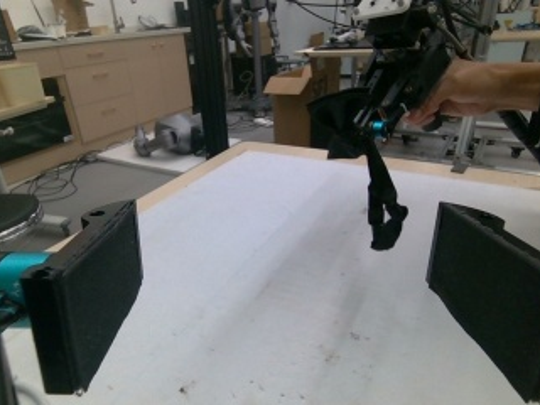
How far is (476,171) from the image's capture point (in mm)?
621

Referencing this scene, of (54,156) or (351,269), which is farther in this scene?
(54,156)

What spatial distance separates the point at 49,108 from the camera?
2543mm

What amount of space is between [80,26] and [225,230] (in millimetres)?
3180

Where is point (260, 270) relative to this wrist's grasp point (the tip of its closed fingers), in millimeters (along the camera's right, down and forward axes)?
(-13, 67, 284)

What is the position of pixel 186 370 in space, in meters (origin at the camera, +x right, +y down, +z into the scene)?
(-0.067, 0.134, 0.287)

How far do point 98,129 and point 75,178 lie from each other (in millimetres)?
620

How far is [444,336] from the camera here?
0.311 m

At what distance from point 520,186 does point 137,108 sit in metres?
3.138

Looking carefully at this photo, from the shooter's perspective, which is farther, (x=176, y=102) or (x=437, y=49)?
(x=176, y=102)

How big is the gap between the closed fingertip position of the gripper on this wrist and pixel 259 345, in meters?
0.225

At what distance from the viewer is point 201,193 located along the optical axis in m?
0.582

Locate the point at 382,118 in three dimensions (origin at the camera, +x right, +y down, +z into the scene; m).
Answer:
(0.103, -0.078, 0.346)

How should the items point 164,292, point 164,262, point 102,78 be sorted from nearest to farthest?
point 164,292
point 164,262
point 102,78

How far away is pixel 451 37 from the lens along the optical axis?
357mm

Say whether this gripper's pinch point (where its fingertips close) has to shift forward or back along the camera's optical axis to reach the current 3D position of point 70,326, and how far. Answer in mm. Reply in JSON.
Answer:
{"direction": "back", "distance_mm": 52}

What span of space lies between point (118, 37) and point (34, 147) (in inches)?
44.00

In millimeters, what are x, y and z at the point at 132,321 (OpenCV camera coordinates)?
(-130, 112, 336)

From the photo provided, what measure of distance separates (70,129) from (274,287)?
2871 mm

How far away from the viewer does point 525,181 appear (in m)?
0.577

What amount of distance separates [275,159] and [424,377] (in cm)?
48.7

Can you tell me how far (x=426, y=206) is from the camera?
1.688 feet

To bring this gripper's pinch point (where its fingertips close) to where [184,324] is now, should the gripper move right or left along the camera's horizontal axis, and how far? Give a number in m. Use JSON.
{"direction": "left", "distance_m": 0.081}

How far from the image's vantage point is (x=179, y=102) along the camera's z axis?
3.592 metres

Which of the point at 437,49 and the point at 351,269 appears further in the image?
the point at 351,269

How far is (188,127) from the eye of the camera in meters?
2.550

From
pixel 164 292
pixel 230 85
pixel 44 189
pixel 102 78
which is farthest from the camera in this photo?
pixel 230 85
